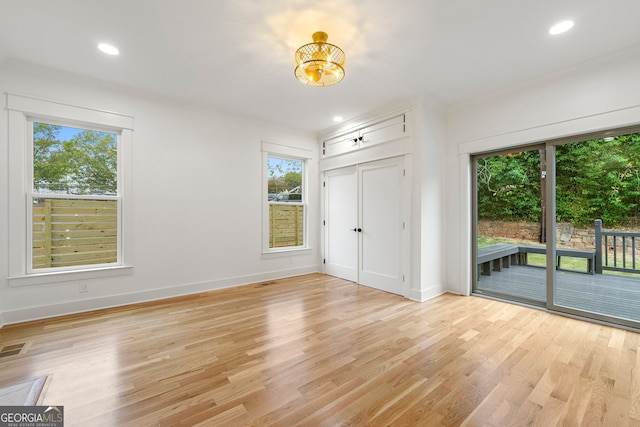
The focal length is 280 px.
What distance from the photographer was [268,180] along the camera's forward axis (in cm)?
494

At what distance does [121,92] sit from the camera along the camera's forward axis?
3.54 meters

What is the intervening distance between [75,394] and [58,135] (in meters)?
2.99

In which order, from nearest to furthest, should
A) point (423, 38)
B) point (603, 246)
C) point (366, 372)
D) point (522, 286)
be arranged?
point (366, 372)
point (423, 38)
point (603, 246)
point (522, 286)

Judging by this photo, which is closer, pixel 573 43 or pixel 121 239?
pixel 573 43

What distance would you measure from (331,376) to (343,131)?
12.9 feet

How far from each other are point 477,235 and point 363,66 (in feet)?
9.27

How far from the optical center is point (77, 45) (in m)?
2.68

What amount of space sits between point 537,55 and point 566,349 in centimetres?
283

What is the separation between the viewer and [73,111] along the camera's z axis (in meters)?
3.26

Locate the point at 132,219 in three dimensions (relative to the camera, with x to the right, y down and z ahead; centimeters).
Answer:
(-244, 8, 360)

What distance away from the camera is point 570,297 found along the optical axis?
3258mm

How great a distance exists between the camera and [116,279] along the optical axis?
3.50 metres

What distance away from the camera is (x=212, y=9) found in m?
2.20

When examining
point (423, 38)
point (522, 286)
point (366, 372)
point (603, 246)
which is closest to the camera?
point (366, 372)

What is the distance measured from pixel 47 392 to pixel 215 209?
2.77 meters

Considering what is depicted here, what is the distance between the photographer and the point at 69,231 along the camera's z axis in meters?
3.30

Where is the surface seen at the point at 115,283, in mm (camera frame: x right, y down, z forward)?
(-2581, 883, 3494)

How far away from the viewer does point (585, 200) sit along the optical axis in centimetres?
315

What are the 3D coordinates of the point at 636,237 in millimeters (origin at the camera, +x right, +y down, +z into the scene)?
(3298, 250, 2885)

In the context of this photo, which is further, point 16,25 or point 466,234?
point 466,234

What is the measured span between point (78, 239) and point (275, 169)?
295 cm

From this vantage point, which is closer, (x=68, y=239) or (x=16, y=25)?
(x=16, y=25)
